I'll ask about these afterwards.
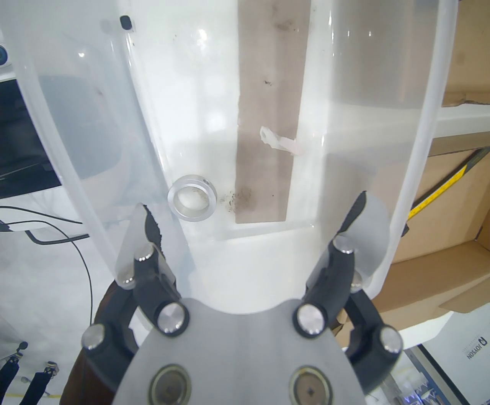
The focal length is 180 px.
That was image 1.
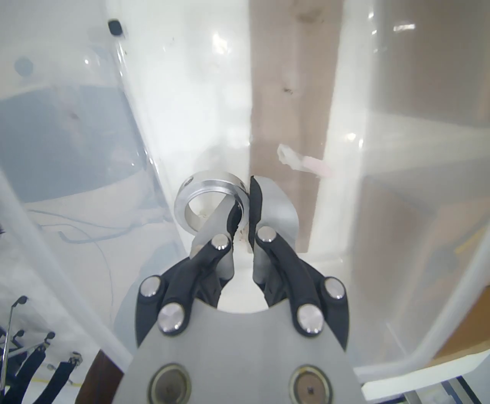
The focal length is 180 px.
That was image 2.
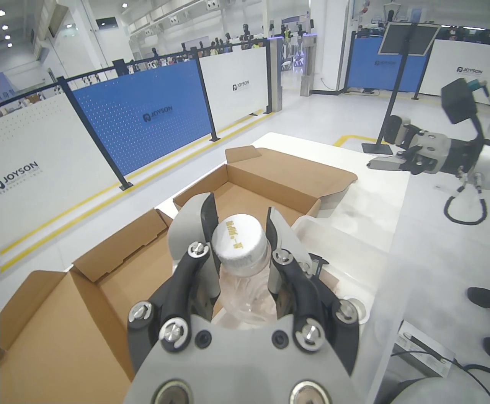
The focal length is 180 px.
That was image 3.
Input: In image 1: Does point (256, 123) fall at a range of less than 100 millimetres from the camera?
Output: No.
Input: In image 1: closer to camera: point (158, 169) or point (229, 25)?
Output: point (229, 25)
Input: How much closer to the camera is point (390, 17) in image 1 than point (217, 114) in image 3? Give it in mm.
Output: 2696
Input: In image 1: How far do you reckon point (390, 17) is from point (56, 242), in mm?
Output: 1482
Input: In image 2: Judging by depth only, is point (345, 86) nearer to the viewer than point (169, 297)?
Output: No.
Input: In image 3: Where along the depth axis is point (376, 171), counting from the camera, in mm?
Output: 603
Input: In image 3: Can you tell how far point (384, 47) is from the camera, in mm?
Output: 1496
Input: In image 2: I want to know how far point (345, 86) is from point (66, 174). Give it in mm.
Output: 173
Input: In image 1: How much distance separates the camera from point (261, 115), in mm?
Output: 170
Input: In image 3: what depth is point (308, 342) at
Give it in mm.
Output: 58
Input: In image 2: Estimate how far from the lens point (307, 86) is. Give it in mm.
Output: 123
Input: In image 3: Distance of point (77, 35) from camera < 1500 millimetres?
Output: No.
